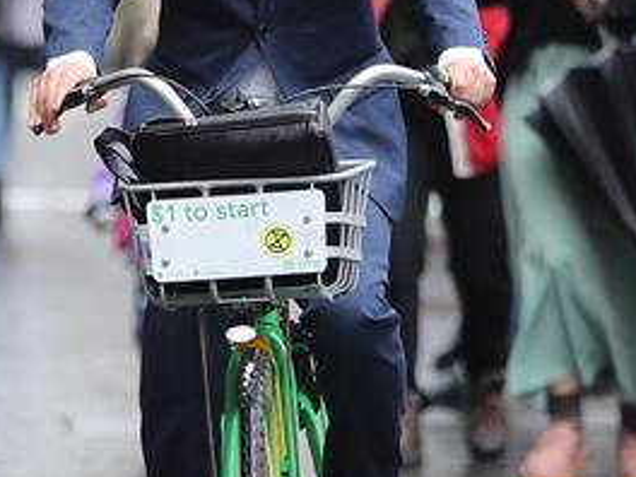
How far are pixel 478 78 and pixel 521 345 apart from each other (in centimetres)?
770

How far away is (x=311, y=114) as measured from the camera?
1172 cm

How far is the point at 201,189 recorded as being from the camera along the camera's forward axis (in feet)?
38.3

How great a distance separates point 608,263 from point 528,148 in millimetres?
383

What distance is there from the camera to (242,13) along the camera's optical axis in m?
13.1

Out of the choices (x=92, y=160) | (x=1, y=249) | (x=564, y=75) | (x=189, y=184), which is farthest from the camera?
(x=92, y=160)

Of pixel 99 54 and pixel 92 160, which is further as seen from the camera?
pixel 92 160

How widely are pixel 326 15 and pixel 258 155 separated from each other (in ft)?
4.92

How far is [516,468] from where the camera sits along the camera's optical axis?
2060cm

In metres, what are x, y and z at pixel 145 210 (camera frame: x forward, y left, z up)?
(11.77, 0.27, 0.04)

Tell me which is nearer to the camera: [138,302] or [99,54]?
[99,54]

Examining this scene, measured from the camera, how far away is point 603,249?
1982 centimetres

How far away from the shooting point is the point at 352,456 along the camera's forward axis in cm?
1293

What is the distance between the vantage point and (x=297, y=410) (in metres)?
12.8

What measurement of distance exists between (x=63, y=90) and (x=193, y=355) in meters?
1.02

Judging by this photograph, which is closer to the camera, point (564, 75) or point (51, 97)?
point (51, 97)

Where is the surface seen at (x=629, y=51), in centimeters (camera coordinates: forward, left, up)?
(1948, -80, 48)

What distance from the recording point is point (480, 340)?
2107 centimetres

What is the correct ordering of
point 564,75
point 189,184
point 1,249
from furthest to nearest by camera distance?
point 1,249 > point 564,75 > point 189,184

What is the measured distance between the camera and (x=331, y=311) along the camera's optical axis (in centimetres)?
1256

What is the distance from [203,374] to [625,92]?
6668 mm

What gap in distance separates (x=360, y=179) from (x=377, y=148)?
1143 mm

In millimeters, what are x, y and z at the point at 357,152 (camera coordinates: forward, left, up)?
(13109, -68, 147)
